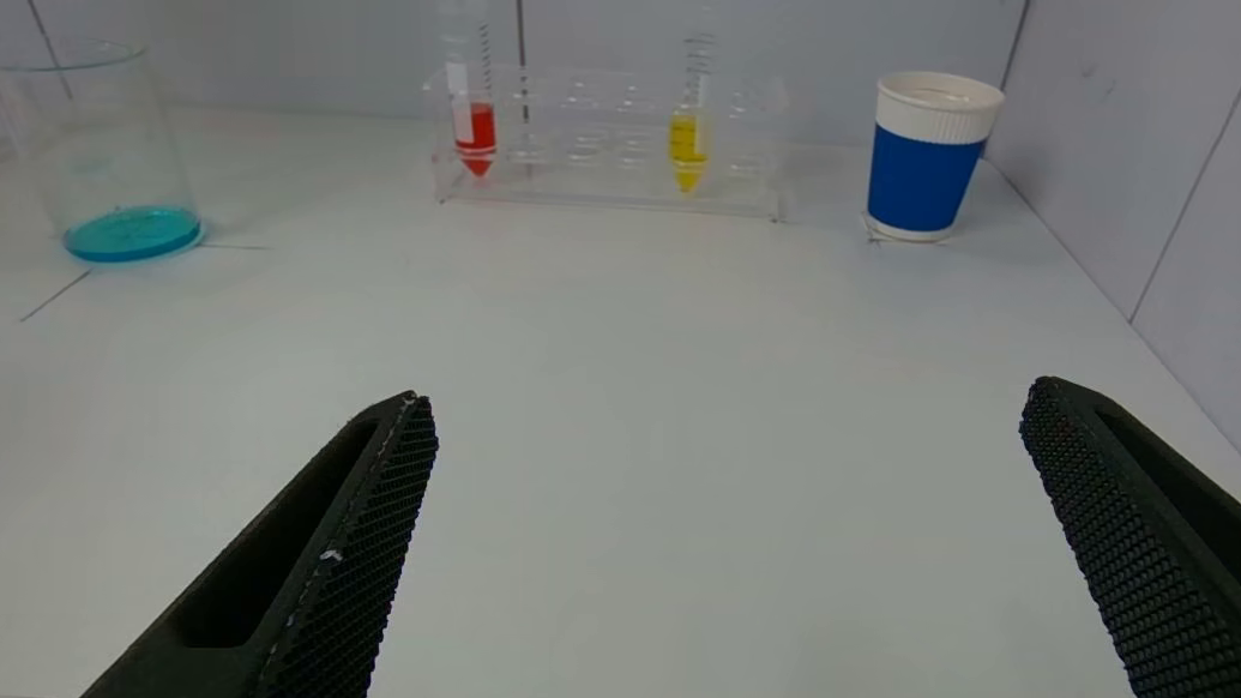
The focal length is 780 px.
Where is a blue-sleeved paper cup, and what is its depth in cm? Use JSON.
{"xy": [937, 109], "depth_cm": 45.6}
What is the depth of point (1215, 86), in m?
0.38
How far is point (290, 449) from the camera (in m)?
0.32
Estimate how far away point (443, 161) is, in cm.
52.5
